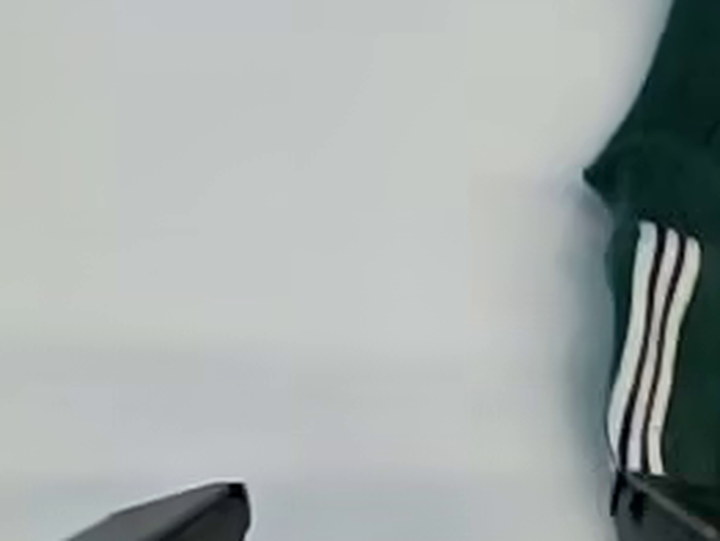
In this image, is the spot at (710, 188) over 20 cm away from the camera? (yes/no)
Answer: No.
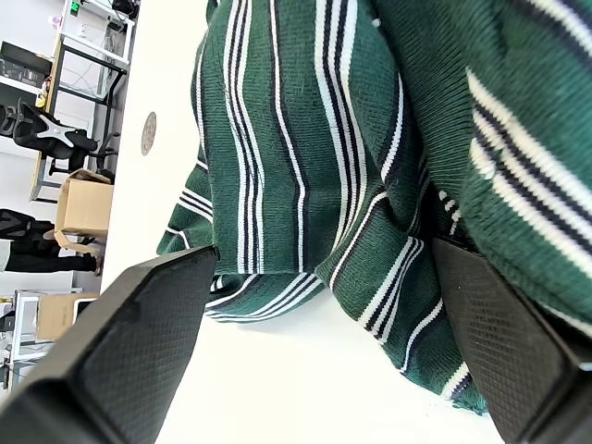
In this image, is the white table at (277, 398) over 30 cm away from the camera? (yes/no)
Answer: No.
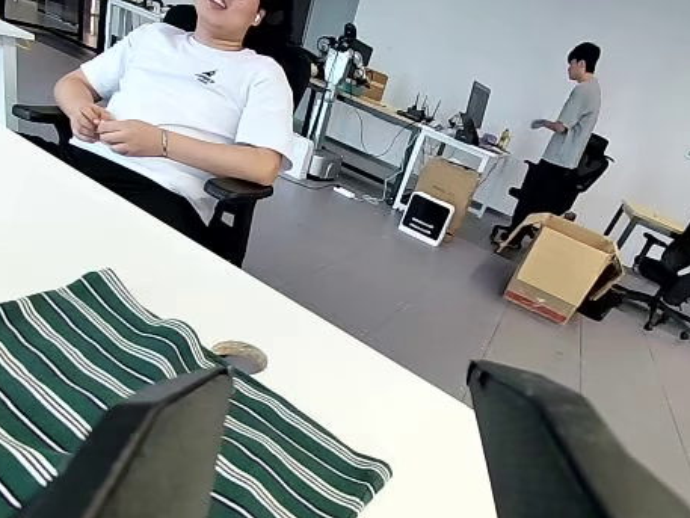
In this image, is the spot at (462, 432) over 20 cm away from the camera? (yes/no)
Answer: Yes.
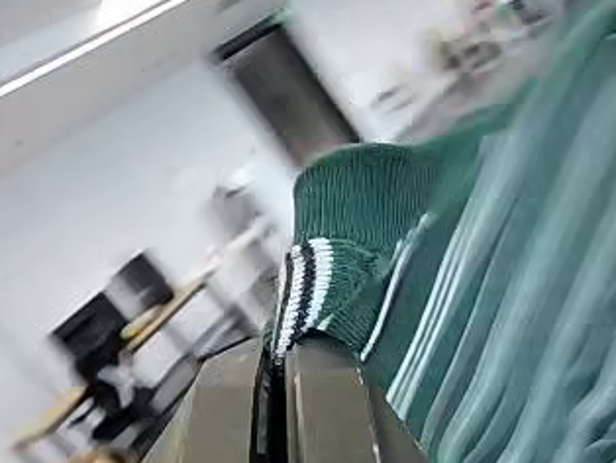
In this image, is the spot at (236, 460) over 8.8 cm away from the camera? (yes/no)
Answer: No.
